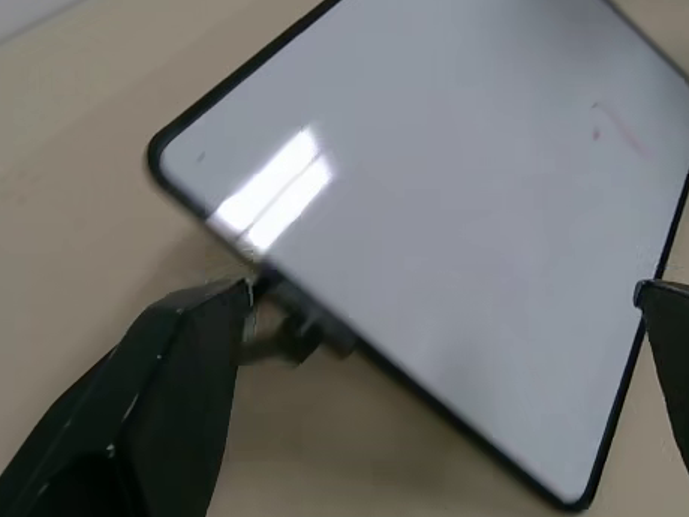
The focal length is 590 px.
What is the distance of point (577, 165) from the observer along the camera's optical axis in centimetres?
27.7

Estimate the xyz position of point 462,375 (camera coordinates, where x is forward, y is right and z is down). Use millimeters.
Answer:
(213, 43, 43)

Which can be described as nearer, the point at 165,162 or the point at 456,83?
the point at 165,162

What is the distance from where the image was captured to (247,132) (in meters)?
0.201

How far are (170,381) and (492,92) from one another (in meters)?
0.233

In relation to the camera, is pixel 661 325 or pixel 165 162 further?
pixel 165 162

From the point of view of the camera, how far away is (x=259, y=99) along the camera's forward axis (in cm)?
20.7

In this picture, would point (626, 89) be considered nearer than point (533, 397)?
No

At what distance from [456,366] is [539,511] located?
0.069m

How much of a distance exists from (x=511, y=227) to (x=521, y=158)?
0.037 metres

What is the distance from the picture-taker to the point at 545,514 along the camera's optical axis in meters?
0.220

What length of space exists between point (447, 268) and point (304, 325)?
0.062 metres

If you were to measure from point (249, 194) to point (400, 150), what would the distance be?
67mm

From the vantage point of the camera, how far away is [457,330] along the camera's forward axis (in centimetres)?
21.8

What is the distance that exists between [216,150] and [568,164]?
0.559ft

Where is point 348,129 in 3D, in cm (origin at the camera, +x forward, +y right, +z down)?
(22.2, 0.2, -4.9)

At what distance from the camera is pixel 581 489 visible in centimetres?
22.2

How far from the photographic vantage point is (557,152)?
27.3cm

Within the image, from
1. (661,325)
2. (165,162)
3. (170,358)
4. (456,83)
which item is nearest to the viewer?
(170,358)

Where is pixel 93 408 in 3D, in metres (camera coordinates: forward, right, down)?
(0.064, -0.026, 0.016)

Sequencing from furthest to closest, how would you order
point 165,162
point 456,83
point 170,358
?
point 456,83, point 165,162, point 170,358

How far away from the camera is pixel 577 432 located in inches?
9.03

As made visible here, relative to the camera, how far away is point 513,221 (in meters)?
0.247
